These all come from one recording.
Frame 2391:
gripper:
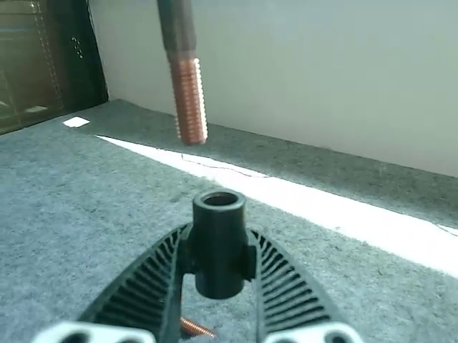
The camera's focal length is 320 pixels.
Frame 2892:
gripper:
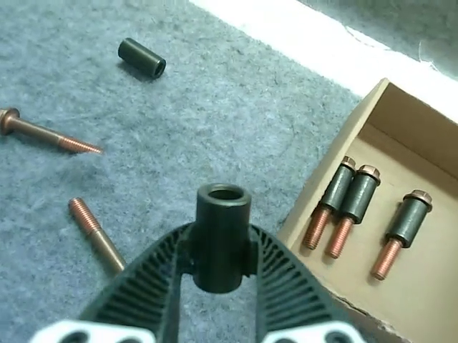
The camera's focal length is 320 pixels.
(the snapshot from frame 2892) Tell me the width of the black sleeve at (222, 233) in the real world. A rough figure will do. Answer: Approx. 0.02 m
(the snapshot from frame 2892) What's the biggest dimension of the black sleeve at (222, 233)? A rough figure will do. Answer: Approx. 0.04 m
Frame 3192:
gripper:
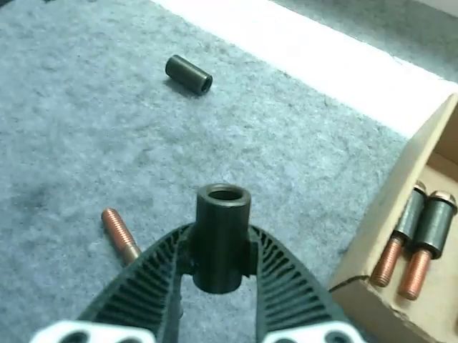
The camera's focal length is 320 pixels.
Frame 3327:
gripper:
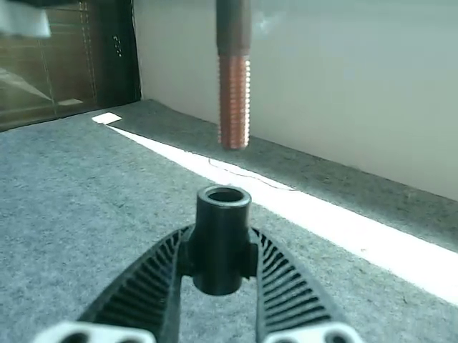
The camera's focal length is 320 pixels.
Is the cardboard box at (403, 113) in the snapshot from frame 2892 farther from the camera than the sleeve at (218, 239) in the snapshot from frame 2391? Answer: Yes
